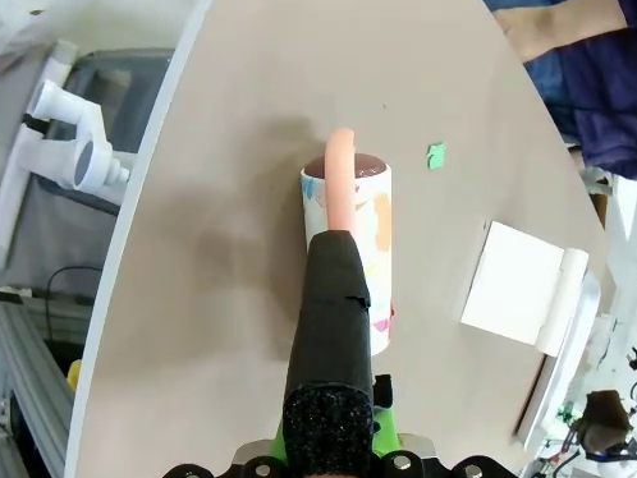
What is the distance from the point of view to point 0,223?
77.5 centimetres

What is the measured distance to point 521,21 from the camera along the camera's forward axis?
0.544 meters

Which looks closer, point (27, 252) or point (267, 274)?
point (267, 274)

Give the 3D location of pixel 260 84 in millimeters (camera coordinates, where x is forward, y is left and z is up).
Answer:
(210, 27, 73)

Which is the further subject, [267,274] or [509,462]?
[509,462]

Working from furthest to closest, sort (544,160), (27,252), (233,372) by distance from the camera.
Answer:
1. (27,252)
2. (544,160)
3. (233,372)

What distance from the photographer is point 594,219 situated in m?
0.824

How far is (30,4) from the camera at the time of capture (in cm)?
57.1

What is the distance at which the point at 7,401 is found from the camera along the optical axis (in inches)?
29.72

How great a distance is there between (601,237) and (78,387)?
1.061 m

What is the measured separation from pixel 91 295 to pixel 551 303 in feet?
3.107

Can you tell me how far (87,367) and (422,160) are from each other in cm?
24.8

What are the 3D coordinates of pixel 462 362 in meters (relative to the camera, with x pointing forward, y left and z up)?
(0.460, -0.152, -0.128)

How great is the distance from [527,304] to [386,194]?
28.6 cm

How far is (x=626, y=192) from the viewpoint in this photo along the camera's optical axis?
1.198m

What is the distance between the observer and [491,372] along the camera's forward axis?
544 millimetres

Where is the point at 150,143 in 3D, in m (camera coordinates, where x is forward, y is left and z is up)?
(0.182, 0.069, 0.040)

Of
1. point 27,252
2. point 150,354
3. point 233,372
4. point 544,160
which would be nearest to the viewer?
point 150,354

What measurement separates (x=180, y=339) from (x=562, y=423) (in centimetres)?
225.4

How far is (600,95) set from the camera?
0.555 meters

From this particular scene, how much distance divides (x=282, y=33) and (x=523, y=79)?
32.0 centimetres

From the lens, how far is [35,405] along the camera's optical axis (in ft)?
1.545

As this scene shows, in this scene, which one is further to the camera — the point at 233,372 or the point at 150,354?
the point at 233,372
